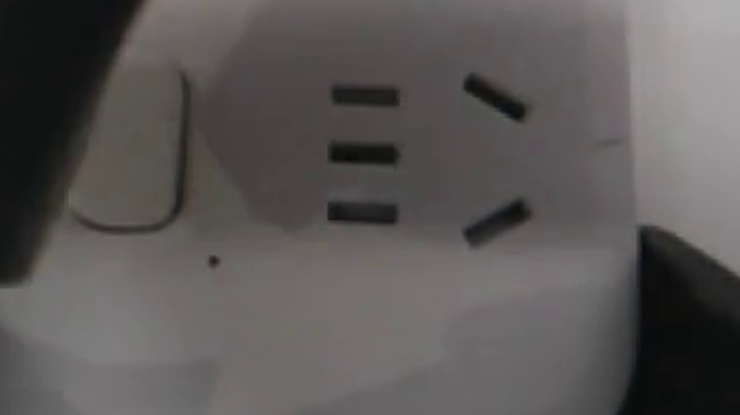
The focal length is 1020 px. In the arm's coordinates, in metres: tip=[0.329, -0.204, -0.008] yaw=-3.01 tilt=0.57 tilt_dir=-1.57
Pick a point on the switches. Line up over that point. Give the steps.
Switches: at (131, 152)
Where the gripper would land: (304, 348)
Gap right in the image ≈ -0.020 m
Gap up in the image ≈ 0.020 m
Image right, in the arm's axes = (cos(yaw), sin(yaw)) = (cos(-3.01), sin(-3.01)) = (-0.991, -0.131)
Image up, in the arm's axes = (-sin(yaw), cos(yaw)) = (0.131, -0.991)
Move = gap right · image right + gap up · image up = -0.020 · (-0.991, -0.131) + 0.020 · (0.131, -0.991) = (0.022, -0.017) m
Target = tip + move = (0.329, -0.204) + (0.022, -0.017) = (0.351, -0.221) m
Length of the move = √(0.022² + (-0.017)²) = 0.028 m
Lined up already (within 0.02 m)? 0.028 ≥ 0.02, so no
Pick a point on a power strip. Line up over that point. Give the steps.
Power strip: at (461, 40)
Where the gripper would land: (304, 348)
Gap right in the image ≈ 0.015 m
Gap up in the image ≈ 0.032 m
Image right, in the arm's axes = (cos(yaw), sin(yaw)) = (cos(-3.01), sin(-3.01)) = (-0.991, -0.131)
Image up, in the arm's axes = (-sin(yaw), cos(yaw)) = (0.131, -0.991)
Move = gap right · image right + gap up · image up = 0.015 · (-0.991, -0.131) + 0.032 · (0.131, -0.991) = (-0.011, -0.034) m
Target = tip + move = (0.329, -0.204) + (-0.011, -0.034) = (0.318, -0.238) m
Length of the move = √((-0.011)² + (-0.034)²) = 0.036 m
Lined up already (within 0.02 m)? 0.036 ≥ 0.02, so no
